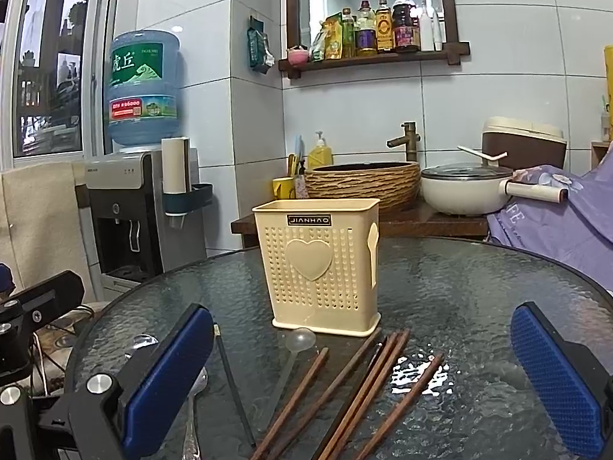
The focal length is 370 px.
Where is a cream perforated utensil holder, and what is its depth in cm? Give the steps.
Location: (322, 264)
Edges: (265, 268), (377, 267)
Apparent size = sqrt((377 - 265)^2 + (268 - 267)^2) = 112 px
Real size: about 13.6 cm
Depth = focal length * real size / apparent size = 370 * 13.6 / 112 = 44.9 cm
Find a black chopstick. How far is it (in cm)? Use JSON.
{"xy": [233, 387], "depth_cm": 31.5}
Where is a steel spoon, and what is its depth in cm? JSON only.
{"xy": [193, 423], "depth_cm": 25.4}
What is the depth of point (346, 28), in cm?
134.6
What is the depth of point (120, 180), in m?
0.969
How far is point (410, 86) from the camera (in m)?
1.407
